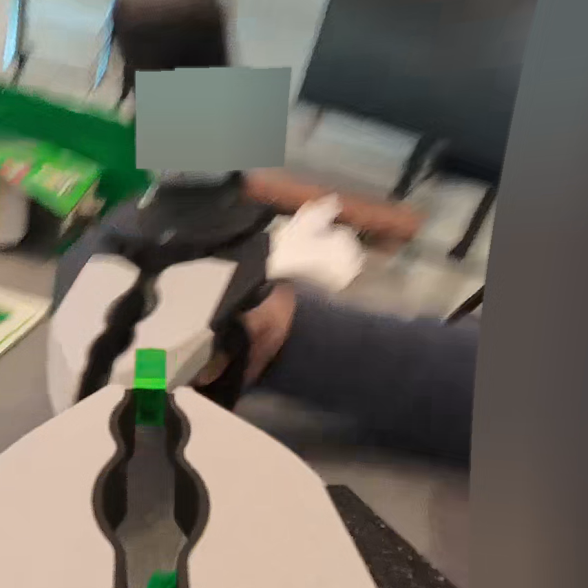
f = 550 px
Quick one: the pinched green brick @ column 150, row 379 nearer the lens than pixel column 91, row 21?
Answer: yes
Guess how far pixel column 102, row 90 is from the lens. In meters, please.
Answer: 4.263
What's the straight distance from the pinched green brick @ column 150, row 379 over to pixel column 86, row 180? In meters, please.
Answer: 0.550
